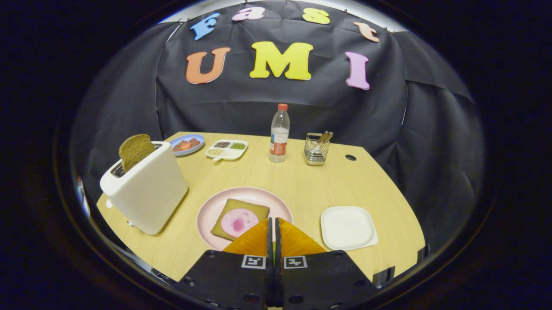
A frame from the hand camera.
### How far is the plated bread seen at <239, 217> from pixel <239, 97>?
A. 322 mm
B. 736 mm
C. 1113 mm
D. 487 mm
B.

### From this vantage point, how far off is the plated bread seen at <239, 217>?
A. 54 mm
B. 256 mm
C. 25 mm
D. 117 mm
B.

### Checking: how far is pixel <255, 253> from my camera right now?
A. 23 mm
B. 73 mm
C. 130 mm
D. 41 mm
B.

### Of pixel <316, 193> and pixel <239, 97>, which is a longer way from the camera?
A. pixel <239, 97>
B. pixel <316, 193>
A.

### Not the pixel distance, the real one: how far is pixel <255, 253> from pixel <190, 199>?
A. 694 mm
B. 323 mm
B.

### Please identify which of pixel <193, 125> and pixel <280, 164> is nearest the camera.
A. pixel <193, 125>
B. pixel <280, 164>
B.

